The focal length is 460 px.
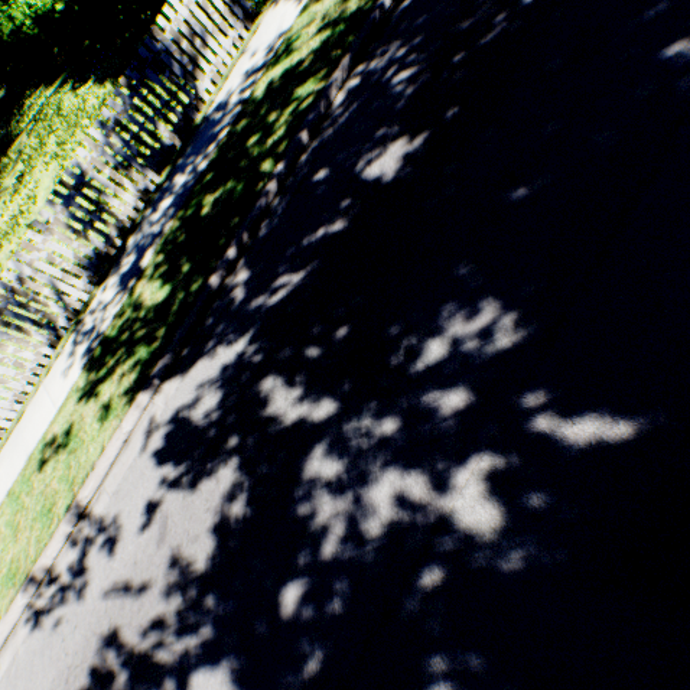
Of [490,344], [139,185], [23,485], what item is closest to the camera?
[490,344]

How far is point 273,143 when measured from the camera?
6.80m

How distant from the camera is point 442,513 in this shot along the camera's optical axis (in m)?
3.29

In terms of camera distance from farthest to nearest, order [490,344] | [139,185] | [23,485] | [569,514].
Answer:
1. [139,185]
2. [23,485]
3. [490,344]
4. [569,514]

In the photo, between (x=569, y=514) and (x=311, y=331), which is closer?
(x=569, y=514)

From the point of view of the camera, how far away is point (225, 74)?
8.85 m

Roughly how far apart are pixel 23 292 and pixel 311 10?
6.53m

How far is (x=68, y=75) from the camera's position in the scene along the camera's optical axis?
18.1m

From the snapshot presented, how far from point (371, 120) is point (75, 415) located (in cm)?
598

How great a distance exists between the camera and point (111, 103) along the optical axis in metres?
8.11

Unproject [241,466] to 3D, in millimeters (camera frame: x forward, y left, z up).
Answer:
(4773, 1045, -1278)

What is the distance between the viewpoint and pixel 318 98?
21.5 feet

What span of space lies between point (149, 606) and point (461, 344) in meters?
4.19

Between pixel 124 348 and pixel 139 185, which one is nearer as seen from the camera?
pixel 124 348

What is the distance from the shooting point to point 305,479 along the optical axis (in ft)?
13.8

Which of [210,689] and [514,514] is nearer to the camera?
[514,514]

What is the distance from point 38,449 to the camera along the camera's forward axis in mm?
7562

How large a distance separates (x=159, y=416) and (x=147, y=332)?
4.65ft

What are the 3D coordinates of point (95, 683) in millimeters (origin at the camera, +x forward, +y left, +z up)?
(4810, 2613, -3593)

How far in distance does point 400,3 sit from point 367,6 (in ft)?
1.68

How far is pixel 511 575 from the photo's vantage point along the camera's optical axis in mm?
2840

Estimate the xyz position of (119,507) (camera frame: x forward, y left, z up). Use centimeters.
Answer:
(583, 279, -205)

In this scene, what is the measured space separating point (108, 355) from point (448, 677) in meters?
6.51
